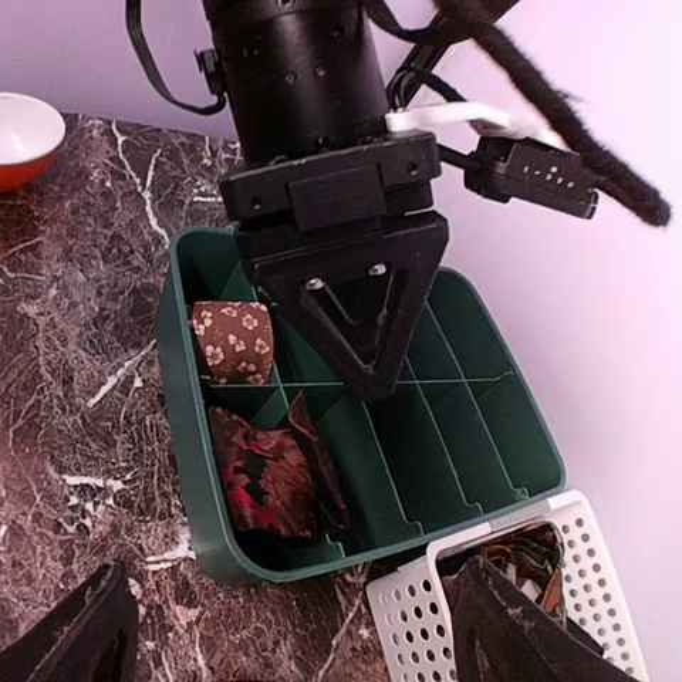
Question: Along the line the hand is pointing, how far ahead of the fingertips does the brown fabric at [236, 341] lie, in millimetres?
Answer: 206

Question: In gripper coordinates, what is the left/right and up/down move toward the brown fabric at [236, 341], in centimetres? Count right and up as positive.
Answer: (-3.6, -4.1)

